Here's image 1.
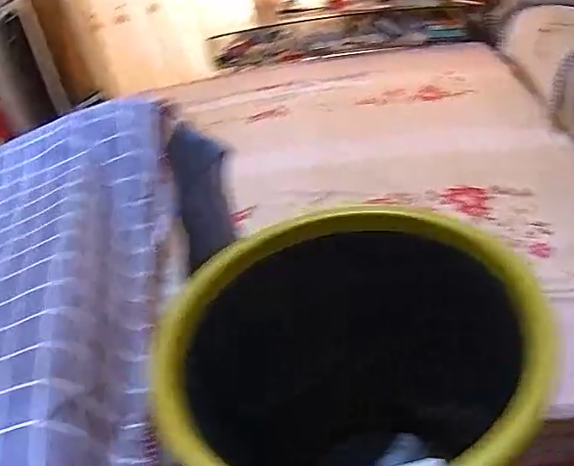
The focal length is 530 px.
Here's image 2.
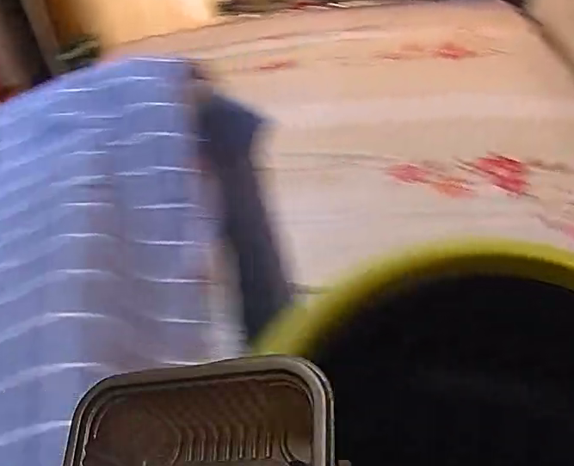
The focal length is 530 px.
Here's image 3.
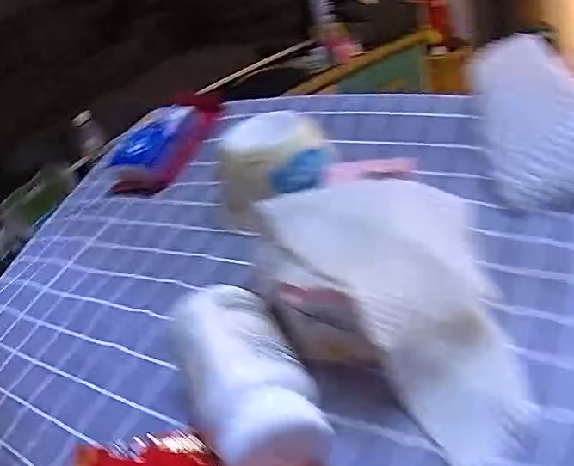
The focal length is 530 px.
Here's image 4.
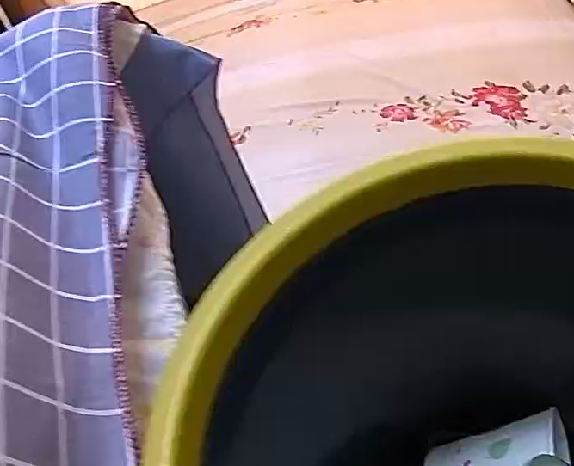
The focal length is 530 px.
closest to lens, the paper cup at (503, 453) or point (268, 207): The paper cup at (503, 453).
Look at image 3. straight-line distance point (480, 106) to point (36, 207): 1.269 m.
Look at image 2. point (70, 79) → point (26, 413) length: 0.281 m.
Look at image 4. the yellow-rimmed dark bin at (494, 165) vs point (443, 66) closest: The yellow-rimmed dark bin at (494, 165).
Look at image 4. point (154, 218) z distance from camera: 0.269 m.
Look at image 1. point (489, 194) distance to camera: 1.212 m.
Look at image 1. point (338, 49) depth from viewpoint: 2.383 m.
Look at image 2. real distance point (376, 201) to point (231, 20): 1.594 m.
